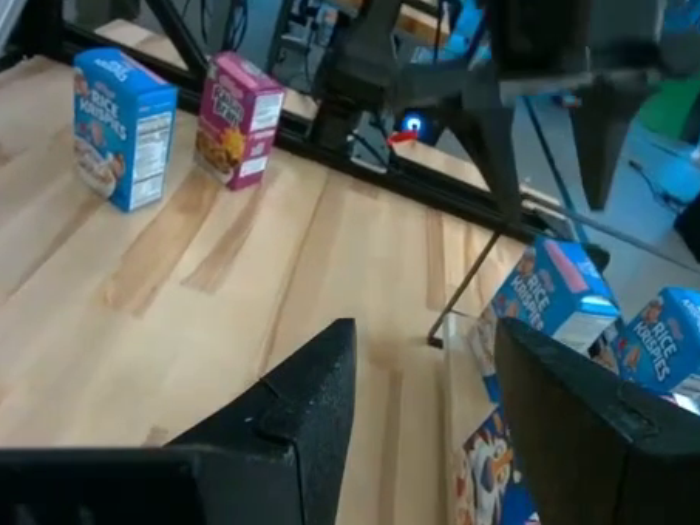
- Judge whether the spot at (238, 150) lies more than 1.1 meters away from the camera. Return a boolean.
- false
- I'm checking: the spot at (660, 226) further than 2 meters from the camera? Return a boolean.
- true
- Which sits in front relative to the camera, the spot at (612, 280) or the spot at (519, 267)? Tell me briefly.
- The spot at (519, 267), it seems.
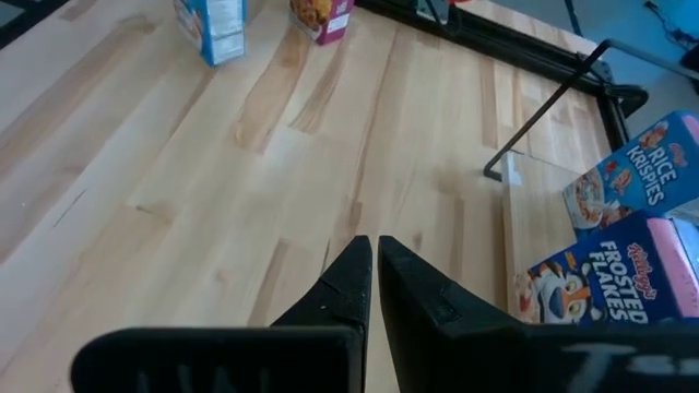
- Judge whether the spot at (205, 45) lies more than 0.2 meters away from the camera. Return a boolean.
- true
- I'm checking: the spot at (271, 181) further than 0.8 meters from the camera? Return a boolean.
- false
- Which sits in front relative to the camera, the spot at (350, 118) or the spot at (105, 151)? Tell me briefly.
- The spot at (105, 151), it seems.
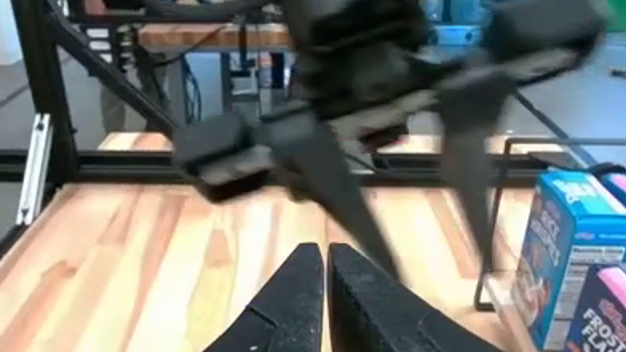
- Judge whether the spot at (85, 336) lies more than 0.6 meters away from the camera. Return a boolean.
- false
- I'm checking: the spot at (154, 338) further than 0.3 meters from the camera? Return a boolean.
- true
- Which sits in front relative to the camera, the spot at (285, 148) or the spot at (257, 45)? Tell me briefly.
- The spot at (285, 148), it seems.
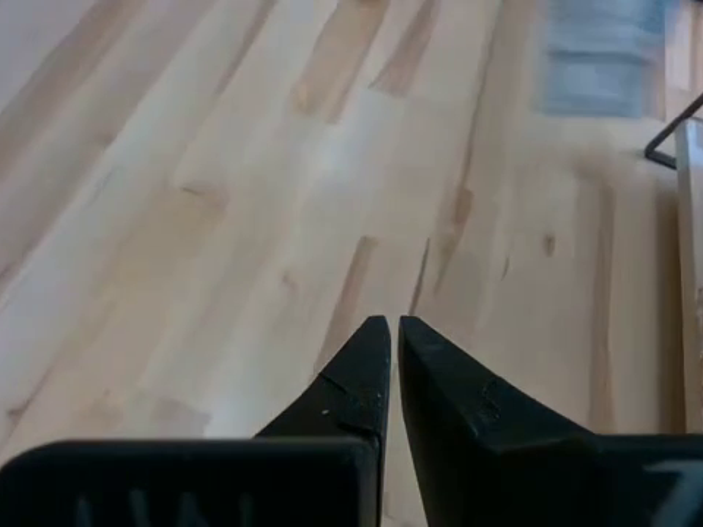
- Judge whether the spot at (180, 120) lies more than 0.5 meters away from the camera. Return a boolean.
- false
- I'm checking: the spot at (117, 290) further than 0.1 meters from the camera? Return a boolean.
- true
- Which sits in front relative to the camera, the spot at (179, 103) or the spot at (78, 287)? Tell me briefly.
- The spot at (78, 287), it seems.
